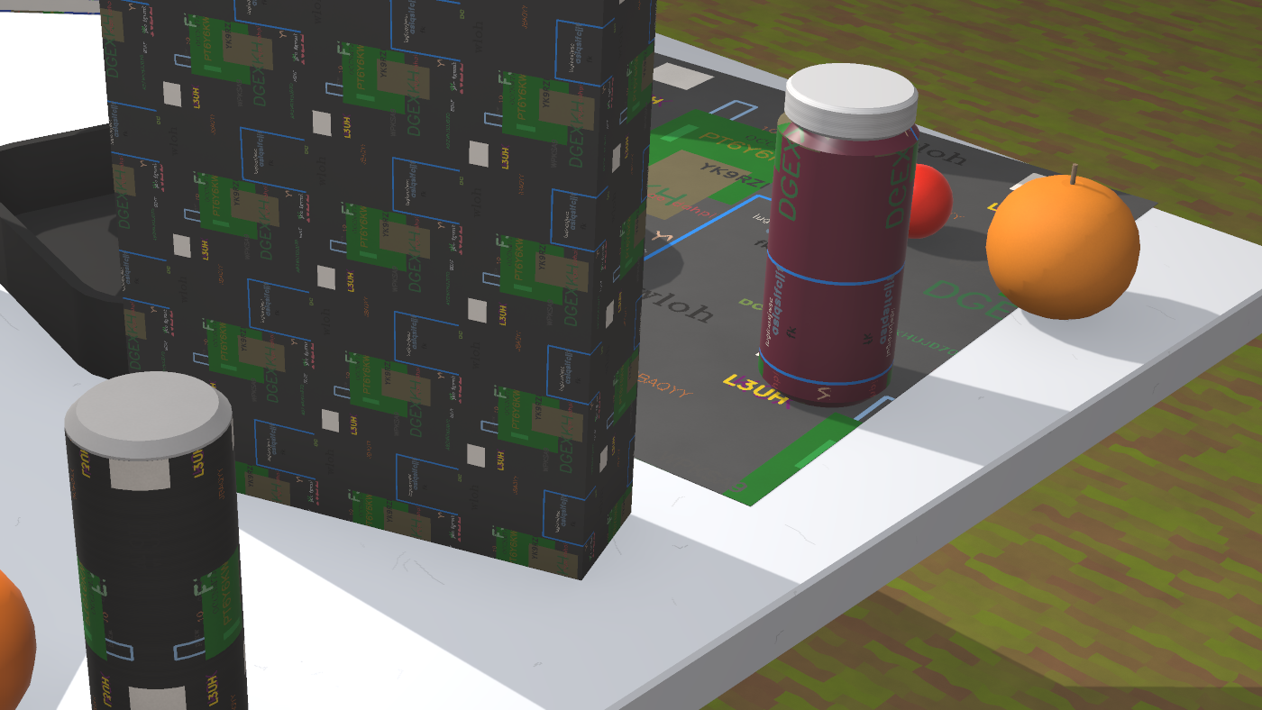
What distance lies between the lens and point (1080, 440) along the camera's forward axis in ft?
3.274

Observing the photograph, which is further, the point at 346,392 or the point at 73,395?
the point at 73,395

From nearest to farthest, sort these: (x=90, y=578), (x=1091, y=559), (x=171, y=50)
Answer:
(x=90, y=578) < (x=171, y=50) < (x=1091, y=559)

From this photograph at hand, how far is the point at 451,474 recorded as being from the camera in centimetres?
84.6

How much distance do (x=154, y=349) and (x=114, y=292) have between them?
0.585 ft

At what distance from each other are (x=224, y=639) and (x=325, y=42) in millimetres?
220

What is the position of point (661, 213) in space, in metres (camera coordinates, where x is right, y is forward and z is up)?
(0.016, 1.155, 0.077)

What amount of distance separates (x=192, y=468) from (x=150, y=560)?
35 millimetres

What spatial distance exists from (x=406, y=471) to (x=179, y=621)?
0.170 m

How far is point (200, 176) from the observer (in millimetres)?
826

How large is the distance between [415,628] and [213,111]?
0.211 metres

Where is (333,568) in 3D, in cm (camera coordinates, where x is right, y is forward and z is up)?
(-11.8, 84.6, -8.5)

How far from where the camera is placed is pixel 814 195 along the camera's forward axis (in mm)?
923

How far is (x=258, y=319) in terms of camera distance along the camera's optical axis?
0.847 metres

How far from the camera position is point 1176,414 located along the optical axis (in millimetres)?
2244

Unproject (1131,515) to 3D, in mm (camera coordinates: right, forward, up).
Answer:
(483, 2064, -155)

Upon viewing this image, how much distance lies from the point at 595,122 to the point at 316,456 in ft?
0.667

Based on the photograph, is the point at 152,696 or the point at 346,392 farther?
the point at 346,392

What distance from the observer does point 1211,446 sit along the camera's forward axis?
218.7 cm

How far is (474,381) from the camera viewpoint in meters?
0.822

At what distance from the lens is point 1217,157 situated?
2.866 metres

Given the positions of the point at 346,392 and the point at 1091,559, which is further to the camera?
the point at 1091,559

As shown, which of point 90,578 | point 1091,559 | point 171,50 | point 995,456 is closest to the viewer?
point 90,578
